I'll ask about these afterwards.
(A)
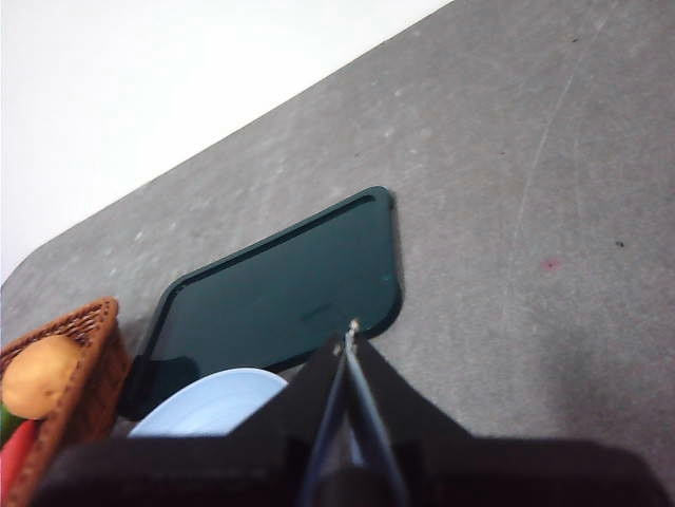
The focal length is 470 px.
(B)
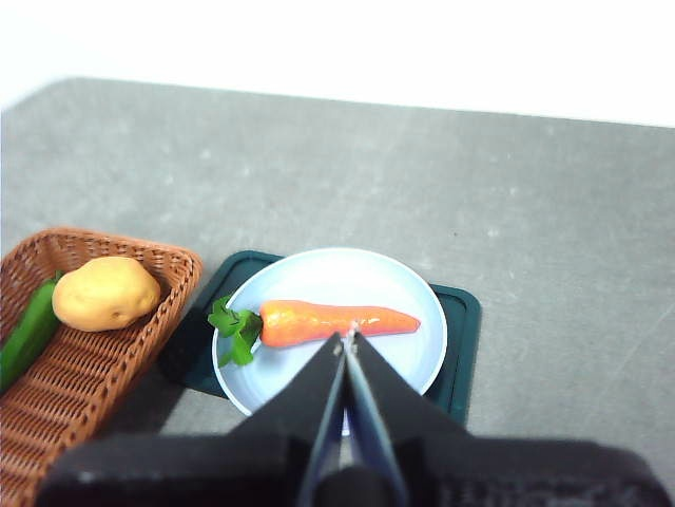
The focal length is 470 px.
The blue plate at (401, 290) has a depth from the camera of 44 centimetres.
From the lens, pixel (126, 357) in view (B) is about 35 centimetres away.
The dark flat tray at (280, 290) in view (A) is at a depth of 39 centimetres.
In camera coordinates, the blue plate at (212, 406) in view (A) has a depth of 32 centimetres.
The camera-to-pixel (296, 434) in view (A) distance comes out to 8 centimetres.
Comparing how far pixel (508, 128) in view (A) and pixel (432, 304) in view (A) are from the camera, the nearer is pixel (432, 304) in view (A).
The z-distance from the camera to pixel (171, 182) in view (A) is 79 centimetres.
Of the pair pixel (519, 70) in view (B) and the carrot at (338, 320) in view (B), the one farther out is pixel (519, 70) in view (B).
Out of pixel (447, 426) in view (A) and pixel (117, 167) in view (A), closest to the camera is pixel (447, 426) in view (A).
